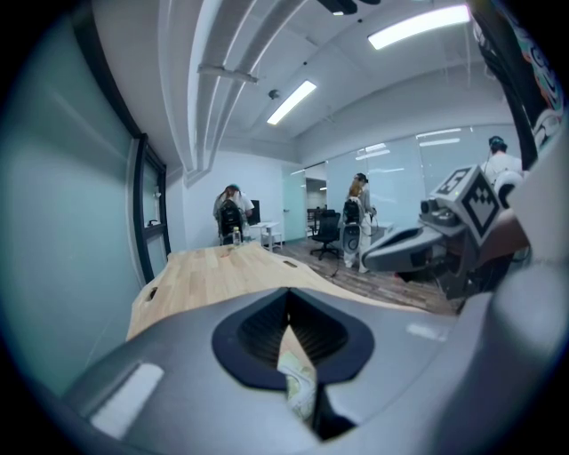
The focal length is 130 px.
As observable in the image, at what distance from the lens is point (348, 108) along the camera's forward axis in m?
2.538

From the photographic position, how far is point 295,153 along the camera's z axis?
13.199 feet

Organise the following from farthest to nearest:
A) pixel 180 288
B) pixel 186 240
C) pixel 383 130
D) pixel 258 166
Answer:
pixel 258 166 > pixel 383 130 > pixel 186 240 > pixel 180 288

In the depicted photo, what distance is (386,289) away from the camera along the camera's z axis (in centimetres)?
149.5

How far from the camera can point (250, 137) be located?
314.2 centimetres

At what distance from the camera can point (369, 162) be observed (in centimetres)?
249.8

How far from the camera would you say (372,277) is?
1847 millimetres

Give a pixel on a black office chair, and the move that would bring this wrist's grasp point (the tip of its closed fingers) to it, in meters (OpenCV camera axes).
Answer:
(326, 234), offset (0.903, 0.192, 2.853)

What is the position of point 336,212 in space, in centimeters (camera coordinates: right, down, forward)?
(119.1, -25.2, 308.3)

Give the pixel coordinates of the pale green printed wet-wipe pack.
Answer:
[300,381]

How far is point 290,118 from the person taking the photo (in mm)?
2976

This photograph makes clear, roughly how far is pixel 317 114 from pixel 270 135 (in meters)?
1.437

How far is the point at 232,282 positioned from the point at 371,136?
3494 millimetres

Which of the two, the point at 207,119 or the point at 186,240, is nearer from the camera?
the point at 207,119

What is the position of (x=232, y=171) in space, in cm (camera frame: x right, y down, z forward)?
(-129.6, -125.6, 296.3)

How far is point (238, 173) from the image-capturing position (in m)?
3.055

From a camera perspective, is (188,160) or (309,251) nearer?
(188,160)

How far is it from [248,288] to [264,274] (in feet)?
0.449

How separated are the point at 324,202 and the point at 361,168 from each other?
185.7 cm
